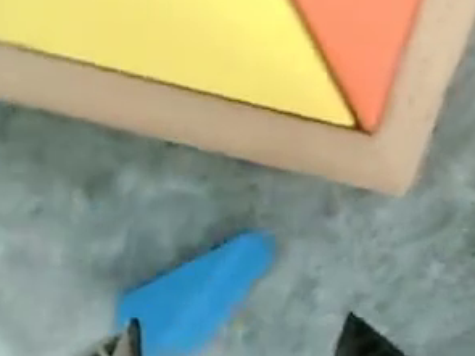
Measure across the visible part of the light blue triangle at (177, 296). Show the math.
Physical span ≈ 1.7 cm
Opposite edges: (153, 277), (218, 328)
Apparent span = sqrt((218 - 153)^2 + (328 - 277)^2) = 83 px
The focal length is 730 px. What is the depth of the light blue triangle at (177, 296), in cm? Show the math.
Distance from the camera = focal length * physical span / apparent span = 730 * 1.7 / 83 = 15.0 cm
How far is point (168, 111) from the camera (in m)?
0.13
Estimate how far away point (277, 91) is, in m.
0.13
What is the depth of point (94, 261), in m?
0.15
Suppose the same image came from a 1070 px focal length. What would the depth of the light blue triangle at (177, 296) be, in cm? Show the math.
Distance from the camera = focal length * physical span / apparent span = 1070 * 1.7 / 83 = 21.9 cm
